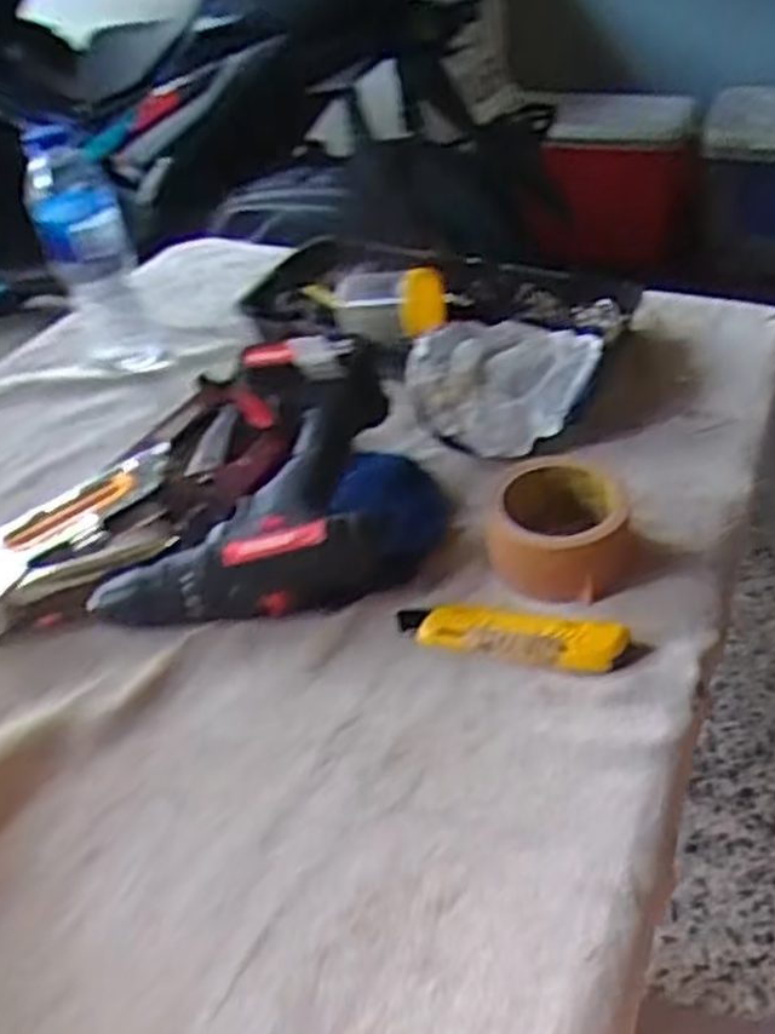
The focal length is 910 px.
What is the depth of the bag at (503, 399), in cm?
76.2
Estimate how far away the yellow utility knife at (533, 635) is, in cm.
56.5
